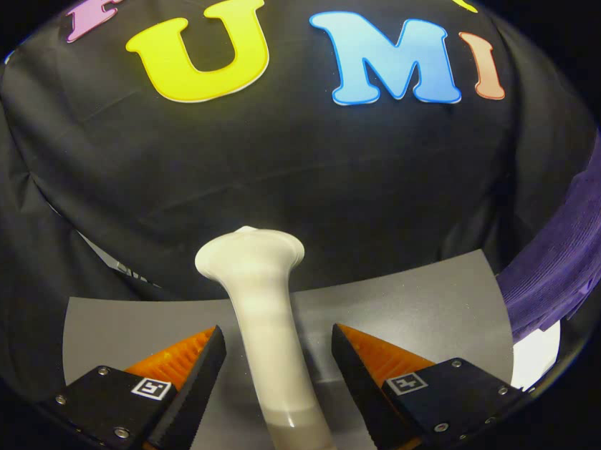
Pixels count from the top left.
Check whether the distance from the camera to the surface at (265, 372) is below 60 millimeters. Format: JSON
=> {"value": false}
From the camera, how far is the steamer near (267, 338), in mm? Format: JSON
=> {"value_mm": 136}
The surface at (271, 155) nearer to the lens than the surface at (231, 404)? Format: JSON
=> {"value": false}
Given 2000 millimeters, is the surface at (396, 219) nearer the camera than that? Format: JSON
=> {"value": true}
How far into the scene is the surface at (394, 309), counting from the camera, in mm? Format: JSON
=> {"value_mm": 181}
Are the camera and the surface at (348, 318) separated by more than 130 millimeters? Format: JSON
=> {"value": true}
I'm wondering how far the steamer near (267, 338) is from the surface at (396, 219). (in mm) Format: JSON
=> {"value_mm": 698}
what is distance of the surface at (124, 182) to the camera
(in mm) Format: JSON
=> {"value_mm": 485}
